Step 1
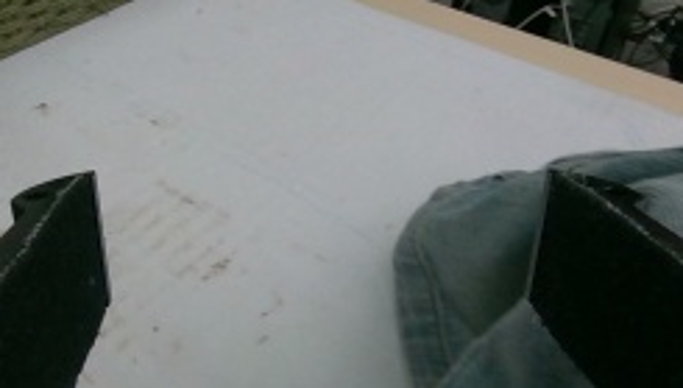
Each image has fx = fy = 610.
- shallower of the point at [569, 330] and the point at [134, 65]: point at [569, 330]
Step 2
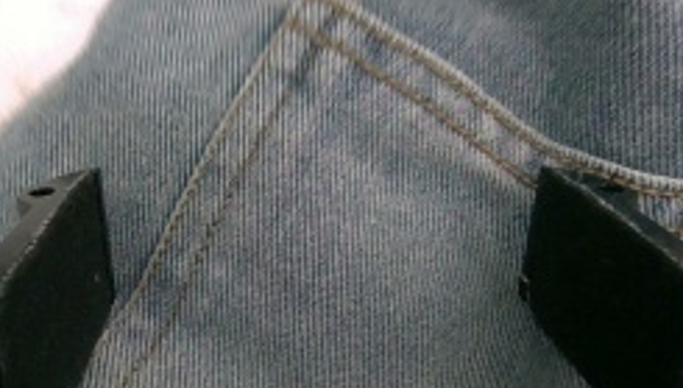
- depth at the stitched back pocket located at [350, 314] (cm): 11.4
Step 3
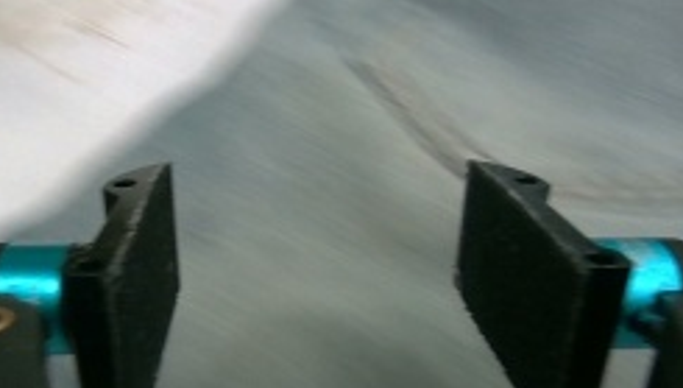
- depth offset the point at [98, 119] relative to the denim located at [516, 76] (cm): 2.9
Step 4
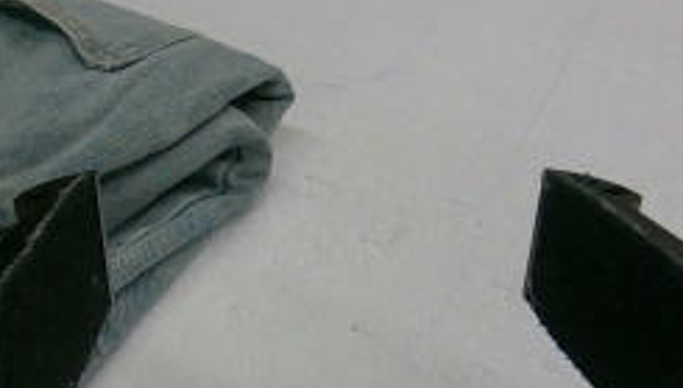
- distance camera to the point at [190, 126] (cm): 19.5
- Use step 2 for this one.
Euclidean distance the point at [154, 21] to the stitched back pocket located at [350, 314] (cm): 7.9
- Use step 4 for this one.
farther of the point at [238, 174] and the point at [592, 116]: point at [592, 116]
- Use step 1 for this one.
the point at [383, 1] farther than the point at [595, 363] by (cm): 40.4
